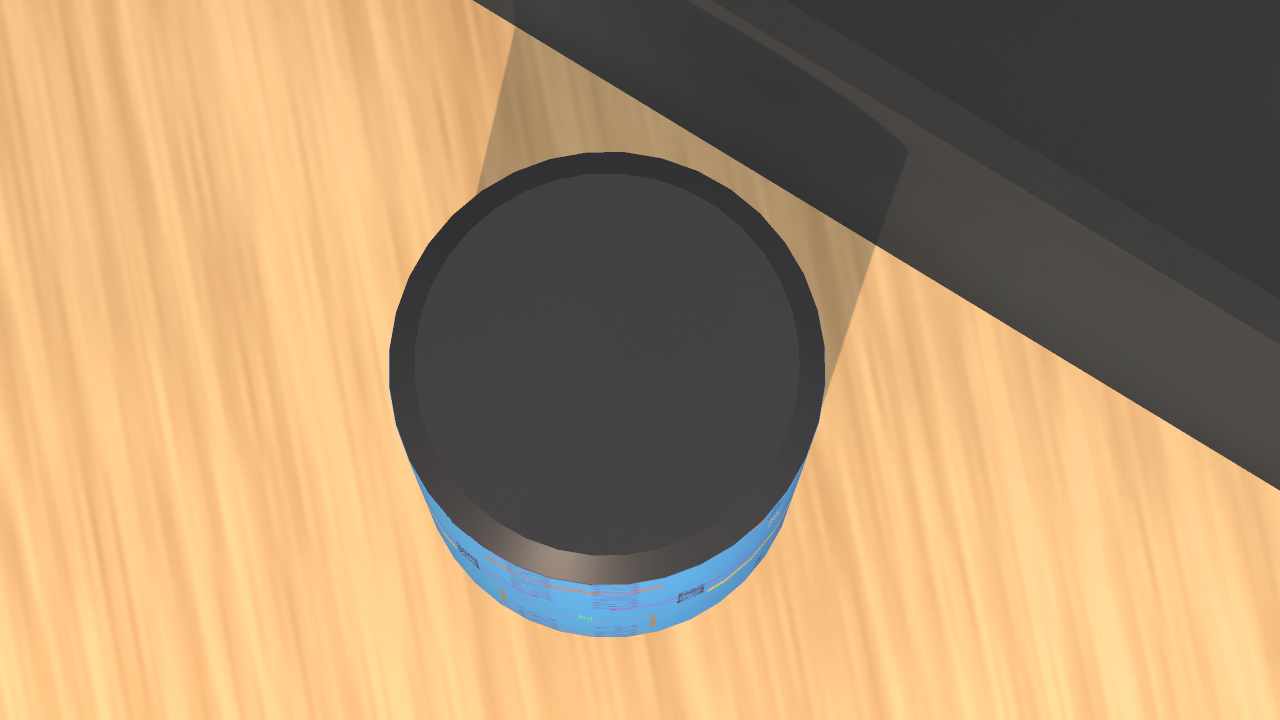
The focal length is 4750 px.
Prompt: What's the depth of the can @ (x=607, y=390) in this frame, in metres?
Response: 0.714 metres

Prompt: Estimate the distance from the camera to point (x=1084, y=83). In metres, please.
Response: 0.841 metres

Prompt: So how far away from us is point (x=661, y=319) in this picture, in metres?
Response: 0.715 metres

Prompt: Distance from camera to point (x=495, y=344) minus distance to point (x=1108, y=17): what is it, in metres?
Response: -0.128 metres

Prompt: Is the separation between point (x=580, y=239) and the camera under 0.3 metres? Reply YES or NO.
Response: NO

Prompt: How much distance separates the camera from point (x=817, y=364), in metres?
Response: 0.717 metres

